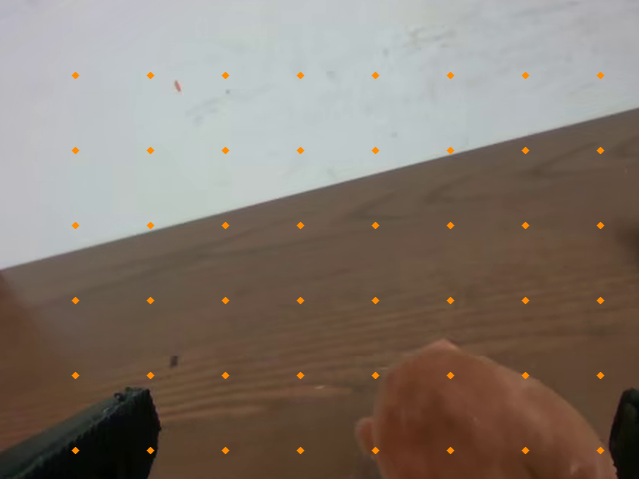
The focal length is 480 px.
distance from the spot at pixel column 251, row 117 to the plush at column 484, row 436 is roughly forty-eight centimetres
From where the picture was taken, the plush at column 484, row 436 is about seventeen centimetres away.
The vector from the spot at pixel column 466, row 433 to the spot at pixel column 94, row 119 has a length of fifty-seven centimetres.
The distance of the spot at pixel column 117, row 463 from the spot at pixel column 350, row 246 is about forty centimetres.
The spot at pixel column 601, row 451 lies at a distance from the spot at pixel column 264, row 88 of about forty-nine centimetres.
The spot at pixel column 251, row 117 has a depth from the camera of fifty-eight centimetres.
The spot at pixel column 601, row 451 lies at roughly nineteen centimetres from the camera.
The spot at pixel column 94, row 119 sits sixty centimetres from the camera.
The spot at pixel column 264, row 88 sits fifty-six centimetres from the camera.
